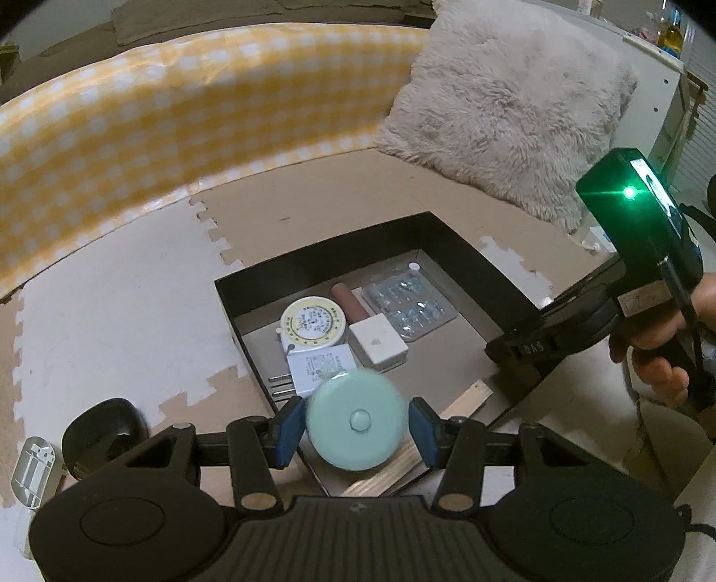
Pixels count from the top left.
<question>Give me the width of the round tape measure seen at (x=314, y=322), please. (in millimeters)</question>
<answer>The round tape measure seen at (x=314, y=322) has a width of 52 millimeters.</answer>
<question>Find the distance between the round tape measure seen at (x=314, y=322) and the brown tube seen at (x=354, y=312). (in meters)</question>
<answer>The distance from the round tape measure seen at (x=314, y=322) to the brown tube seen at (x=354, y=312) is 0.034 meters.</answer>
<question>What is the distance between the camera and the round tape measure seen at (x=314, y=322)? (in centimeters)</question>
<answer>The round tape measure seen at (x=314, y=322) sits 25.7 centimeters from the camera.</answer>
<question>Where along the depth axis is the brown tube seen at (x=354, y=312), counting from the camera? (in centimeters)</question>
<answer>The brown tube seen at (x=354, y=312) appears at a camera distance of 26.9 centimeters.</answer>
